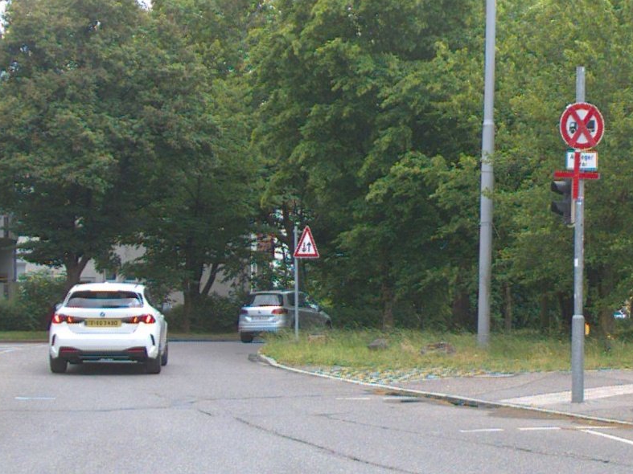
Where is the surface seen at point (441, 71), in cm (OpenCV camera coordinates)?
(283, -359, 2955)

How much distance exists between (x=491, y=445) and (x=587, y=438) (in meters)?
1.15

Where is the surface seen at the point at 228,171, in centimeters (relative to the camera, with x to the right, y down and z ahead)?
(-317, -224, 4809)

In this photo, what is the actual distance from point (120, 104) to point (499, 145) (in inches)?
723

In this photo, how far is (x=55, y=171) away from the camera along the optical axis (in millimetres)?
40118

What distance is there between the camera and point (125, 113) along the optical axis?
42.7 meters

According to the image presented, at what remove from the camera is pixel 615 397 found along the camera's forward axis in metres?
16.9

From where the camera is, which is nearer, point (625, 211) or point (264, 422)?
point (264, 422)

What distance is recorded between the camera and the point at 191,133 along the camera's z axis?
139 feet

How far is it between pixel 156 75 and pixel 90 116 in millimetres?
2852

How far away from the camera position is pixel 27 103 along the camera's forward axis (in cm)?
4046

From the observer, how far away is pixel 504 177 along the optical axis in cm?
3080

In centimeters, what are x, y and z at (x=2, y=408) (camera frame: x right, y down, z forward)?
(-376, 198, 1596)

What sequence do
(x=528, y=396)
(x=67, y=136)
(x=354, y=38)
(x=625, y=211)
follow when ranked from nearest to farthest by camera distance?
(x=528, y=396)
(x=625, y=211)
(x=354, y=38)
(x=67, y=136)

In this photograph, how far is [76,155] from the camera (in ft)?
136

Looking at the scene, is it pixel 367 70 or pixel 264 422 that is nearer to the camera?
pixel 264 422

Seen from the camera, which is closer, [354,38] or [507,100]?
[507,100]

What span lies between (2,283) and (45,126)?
2400 cm

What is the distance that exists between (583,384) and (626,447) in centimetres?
614

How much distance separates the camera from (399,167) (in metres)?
34.1

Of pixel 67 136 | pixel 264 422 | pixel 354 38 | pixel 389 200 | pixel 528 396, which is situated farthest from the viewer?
pixel 67 136

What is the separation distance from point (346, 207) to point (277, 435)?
2044 cm

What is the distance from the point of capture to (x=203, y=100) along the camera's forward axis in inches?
1715
